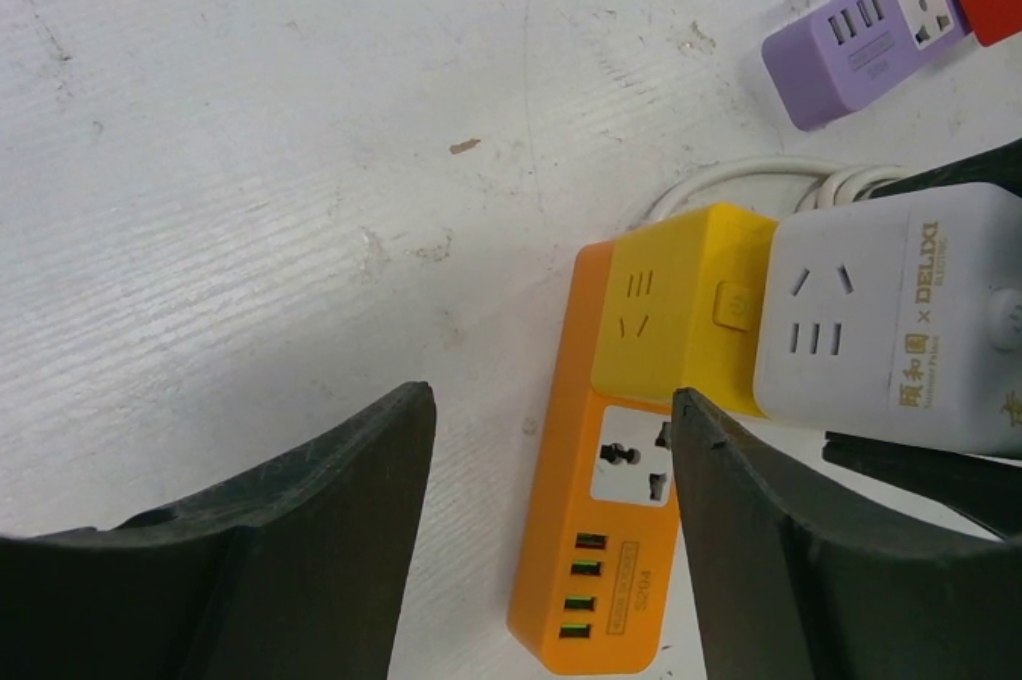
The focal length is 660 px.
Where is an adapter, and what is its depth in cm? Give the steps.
Position in the image: (933, 286)
Endpoints: (915, 444), (948, 187)
Size in pixels = √((948 - 915)² + (444 - 187)²) = 259 px
True size ≈ 5.4 cm
Depth = focal length · true size / size in pixels = 660 · 5.4 / 259 = 13.8 cm
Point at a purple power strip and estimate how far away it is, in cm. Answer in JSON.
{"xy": [883, 31], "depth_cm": 30.4}
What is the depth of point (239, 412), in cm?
21.2
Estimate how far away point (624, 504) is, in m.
0.238
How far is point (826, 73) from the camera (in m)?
0.290
